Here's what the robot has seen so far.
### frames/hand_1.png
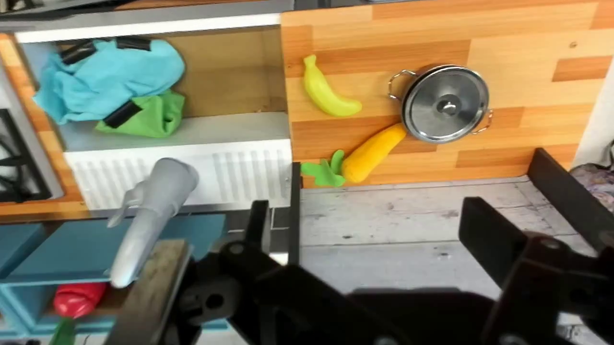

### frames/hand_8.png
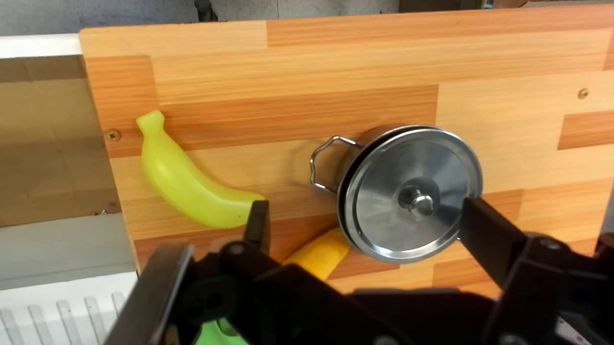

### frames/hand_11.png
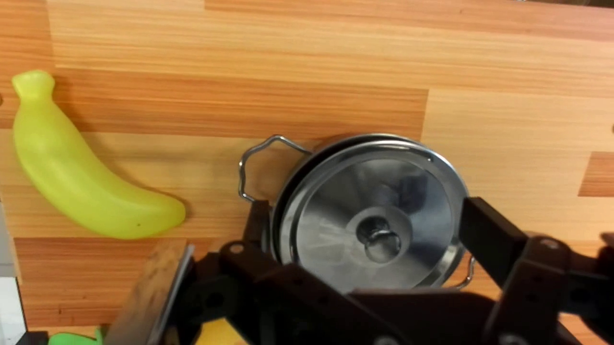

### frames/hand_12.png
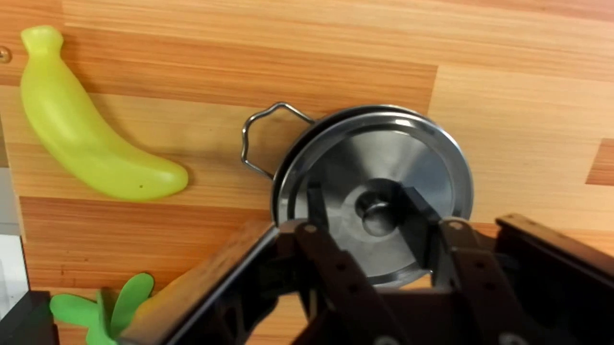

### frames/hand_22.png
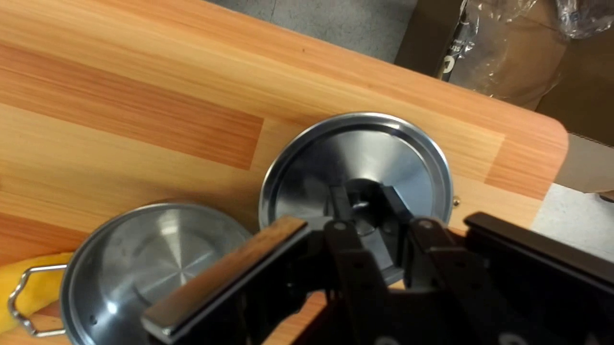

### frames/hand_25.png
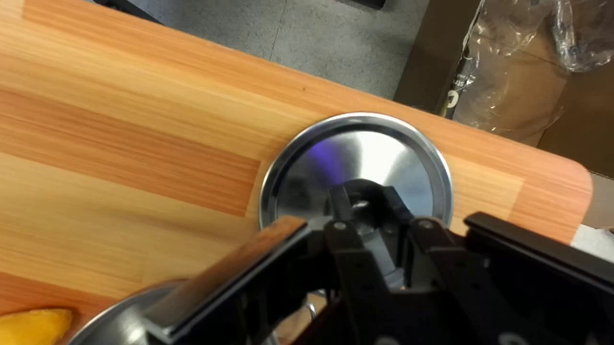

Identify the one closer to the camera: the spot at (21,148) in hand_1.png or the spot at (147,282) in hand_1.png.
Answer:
That's the spot at (147,282) in hand_1.png.
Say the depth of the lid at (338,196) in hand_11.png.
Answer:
Estimated at 167 mm.
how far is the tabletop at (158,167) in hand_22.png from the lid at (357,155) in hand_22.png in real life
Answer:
Around 108 mm.
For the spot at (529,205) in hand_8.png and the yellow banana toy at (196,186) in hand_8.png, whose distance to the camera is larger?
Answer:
The spot at (529,205) in hand_8.png is further away.
